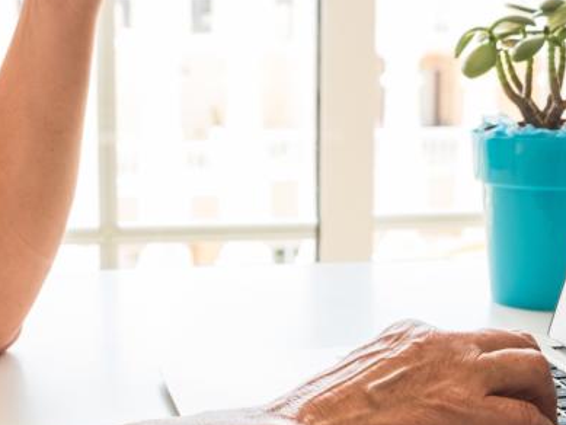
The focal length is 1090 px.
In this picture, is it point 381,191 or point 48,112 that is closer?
point 48,112

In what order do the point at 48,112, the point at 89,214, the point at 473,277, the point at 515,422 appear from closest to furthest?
the point at 515,422
the point at 48,112
the point at 473,277
the point at 89,214

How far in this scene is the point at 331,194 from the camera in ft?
6.58

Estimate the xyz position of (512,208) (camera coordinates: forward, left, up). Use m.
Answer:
(1.05, -0.22, 0.00)

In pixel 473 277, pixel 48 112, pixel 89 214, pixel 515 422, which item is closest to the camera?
pixel 515 422

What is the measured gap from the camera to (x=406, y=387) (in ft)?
2.05

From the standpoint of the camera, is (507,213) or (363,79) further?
(363,79)

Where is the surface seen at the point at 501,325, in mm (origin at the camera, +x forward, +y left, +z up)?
(1005, -199, -103)

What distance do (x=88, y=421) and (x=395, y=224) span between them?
1.36 m

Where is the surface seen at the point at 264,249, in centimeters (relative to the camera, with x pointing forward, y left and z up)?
(205, 4, -7)

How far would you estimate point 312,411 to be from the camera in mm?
607

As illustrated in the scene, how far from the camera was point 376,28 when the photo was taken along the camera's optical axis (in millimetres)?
1995

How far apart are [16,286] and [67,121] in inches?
6.1

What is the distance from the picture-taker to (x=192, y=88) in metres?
2.04

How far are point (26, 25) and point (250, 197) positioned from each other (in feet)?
3.57

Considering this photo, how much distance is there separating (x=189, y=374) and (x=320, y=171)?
1.20 m

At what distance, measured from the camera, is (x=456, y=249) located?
213cm

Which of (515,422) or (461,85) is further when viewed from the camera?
(461,85)

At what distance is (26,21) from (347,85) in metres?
1.05

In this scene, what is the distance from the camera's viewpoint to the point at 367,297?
3.67 ft

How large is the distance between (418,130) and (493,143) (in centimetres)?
109

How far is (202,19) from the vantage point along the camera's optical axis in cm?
199

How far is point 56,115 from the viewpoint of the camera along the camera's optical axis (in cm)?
99
